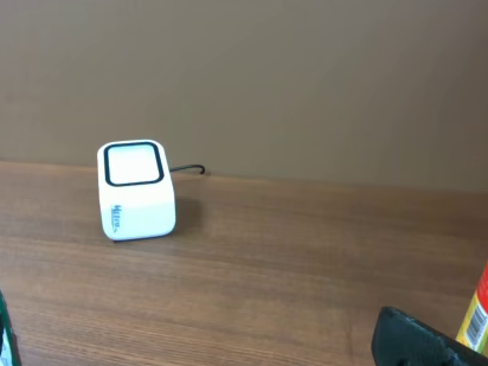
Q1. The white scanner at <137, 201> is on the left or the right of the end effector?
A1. left

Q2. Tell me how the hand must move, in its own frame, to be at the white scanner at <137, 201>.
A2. left by 62 millimeters / down by 137 millimeters / forward by 333 millimeters

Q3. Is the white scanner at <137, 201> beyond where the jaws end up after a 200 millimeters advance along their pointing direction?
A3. yes

